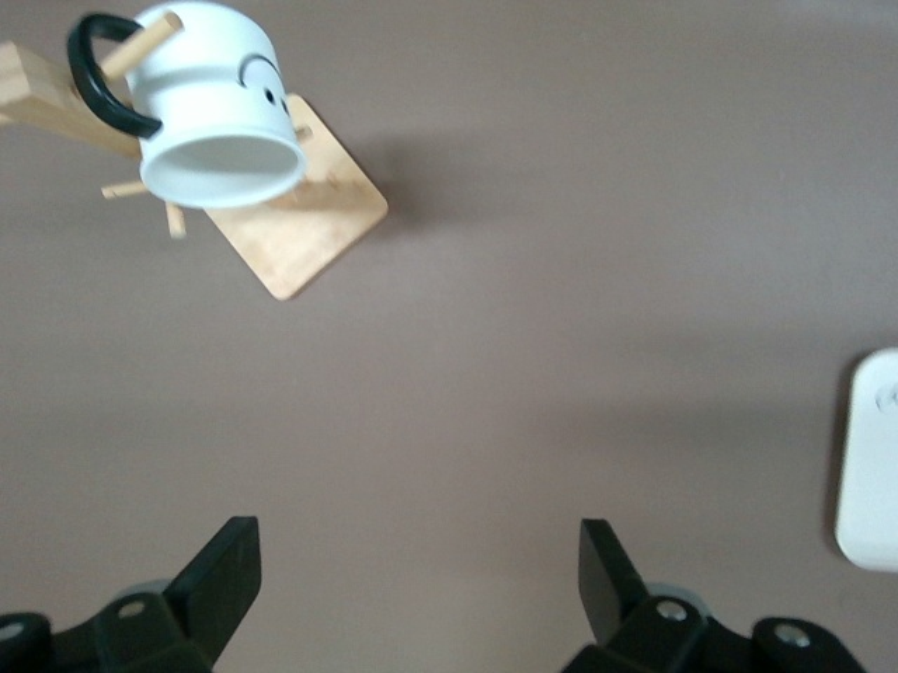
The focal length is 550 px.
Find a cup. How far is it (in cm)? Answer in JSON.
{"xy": [211, 115], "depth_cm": 29.1}
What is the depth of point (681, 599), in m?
0.11
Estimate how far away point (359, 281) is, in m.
0.59
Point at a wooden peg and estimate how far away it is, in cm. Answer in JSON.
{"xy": [145, 41], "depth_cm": 25.1}
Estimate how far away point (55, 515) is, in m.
0.65
